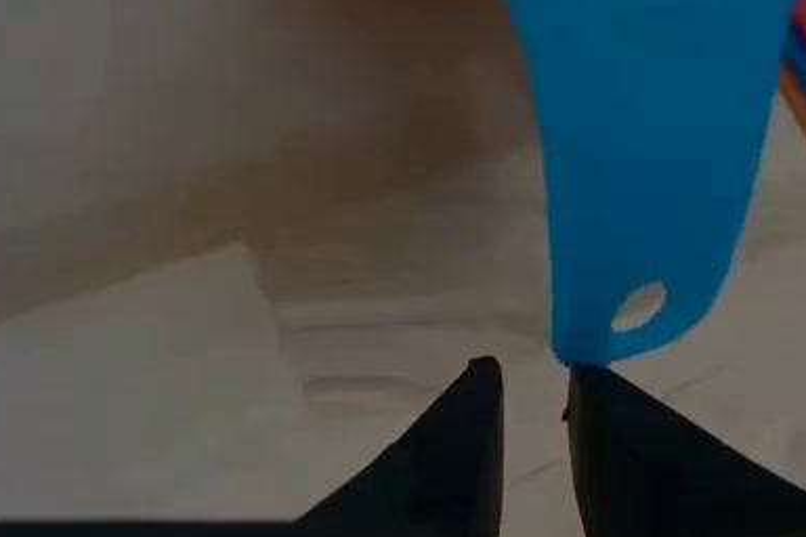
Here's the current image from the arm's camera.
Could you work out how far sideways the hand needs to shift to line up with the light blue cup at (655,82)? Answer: 1.1 cm right, more or less.
